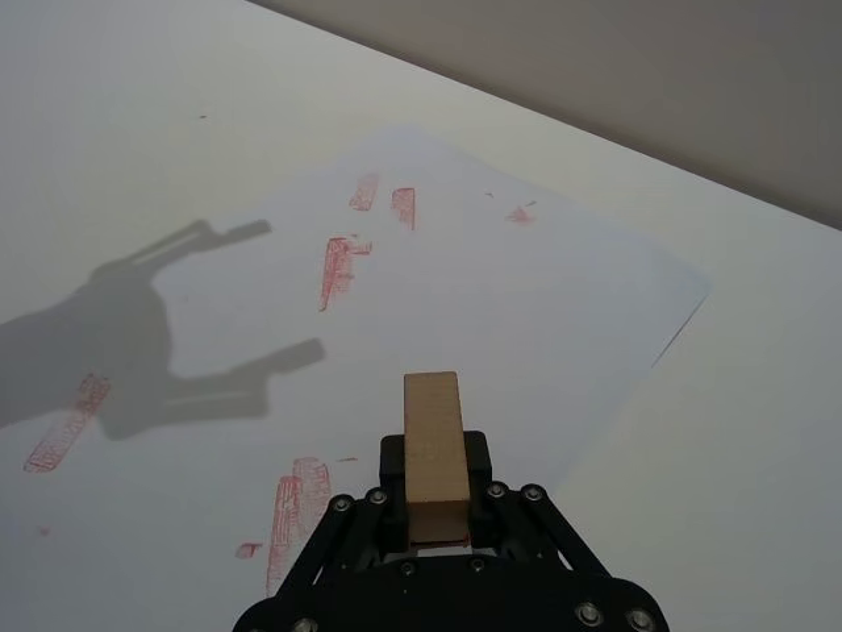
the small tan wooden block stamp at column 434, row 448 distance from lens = 16 centimetres
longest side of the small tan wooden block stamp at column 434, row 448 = 5 centimetres
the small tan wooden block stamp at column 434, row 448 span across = 2 centimetres
